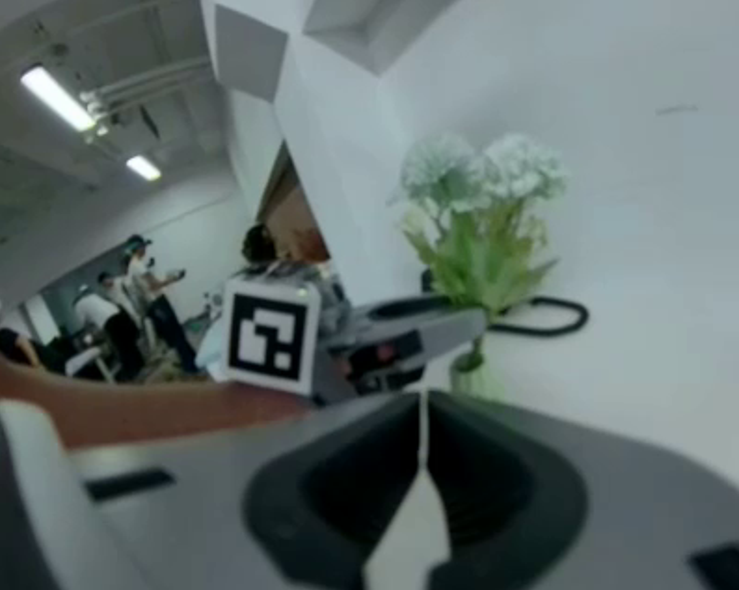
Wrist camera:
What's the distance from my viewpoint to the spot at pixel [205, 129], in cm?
384.5 cm
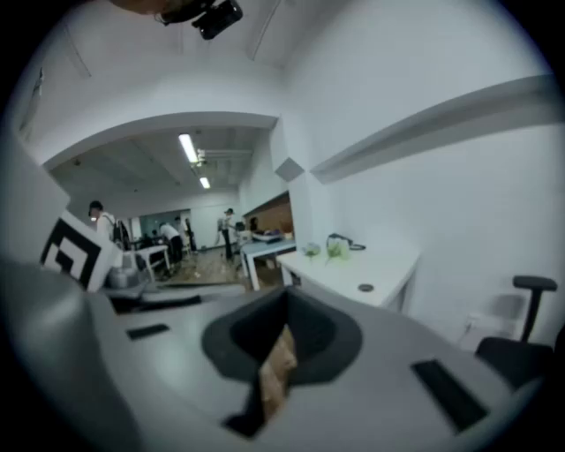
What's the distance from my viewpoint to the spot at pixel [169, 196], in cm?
468.2 cm
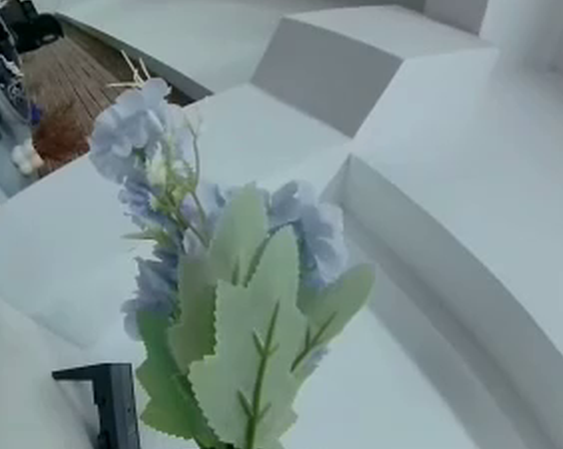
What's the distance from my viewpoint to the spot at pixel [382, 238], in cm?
72.6 cm
